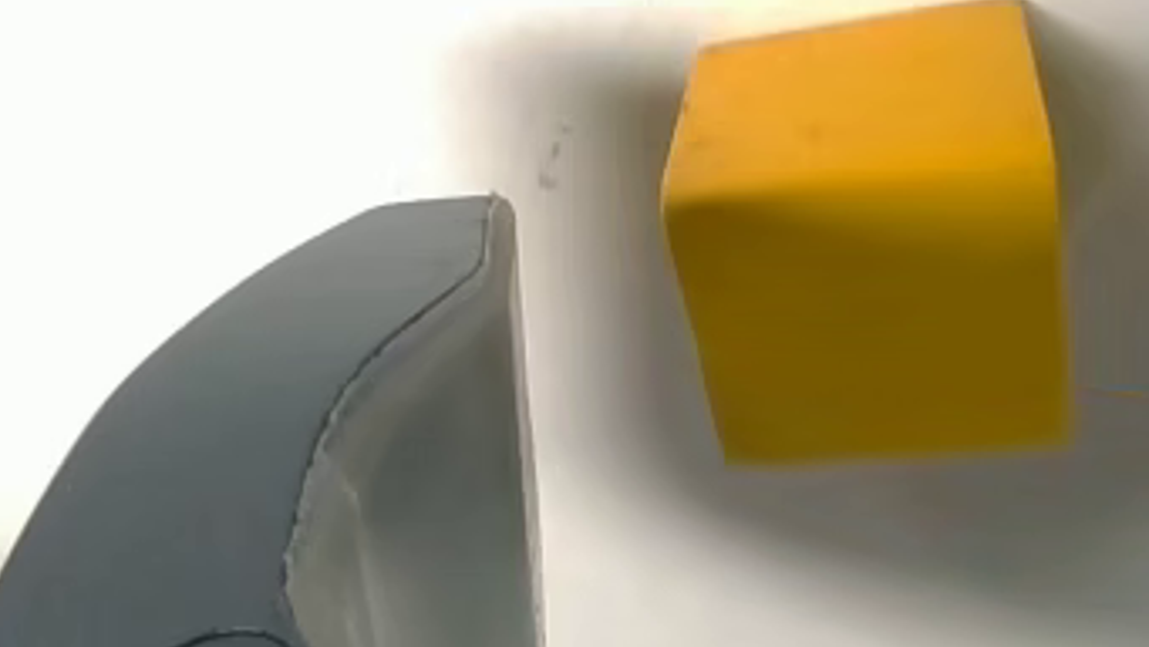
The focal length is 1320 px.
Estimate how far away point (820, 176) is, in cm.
13.8
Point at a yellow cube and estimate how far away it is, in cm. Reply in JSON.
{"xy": [877, 230], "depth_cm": 13.8}
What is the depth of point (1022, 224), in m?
0.134
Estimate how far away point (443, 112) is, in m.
0.188
